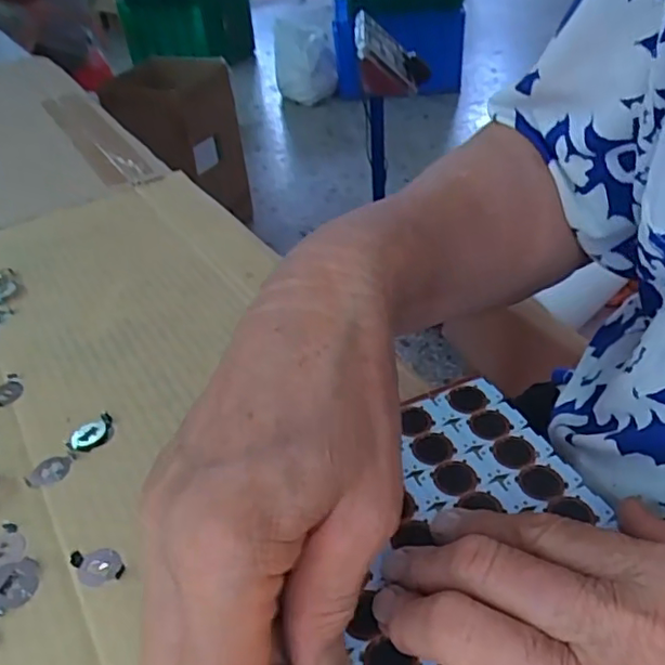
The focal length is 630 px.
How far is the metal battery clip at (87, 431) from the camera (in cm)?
30.5
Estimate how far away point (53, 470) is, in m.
0.287
